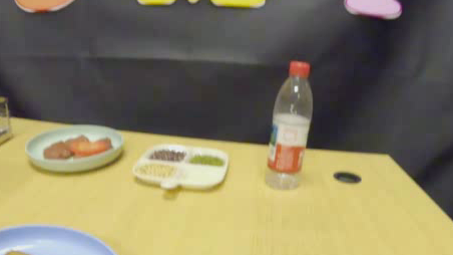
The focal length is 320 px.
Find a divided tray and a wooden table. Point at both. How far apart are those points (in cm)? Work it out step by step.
Divided tray: at (180, 166), depth ≈ 57.2 cm
Wooden table: at (266, 236), depth ≈ 40.4 cm
Difference in the image plane ≈ 18.2 cm
Depth difference = 57.2 − 40.4 = 16.8 cm
Straight-line distance = √(difference in the image plane² + depth difference²) = √(18.2² + 16.8²) = 24.8 cm
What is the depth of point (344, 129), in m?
0.92
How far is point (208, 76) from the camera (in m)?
0.84
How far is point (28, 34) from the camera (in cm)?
72.0
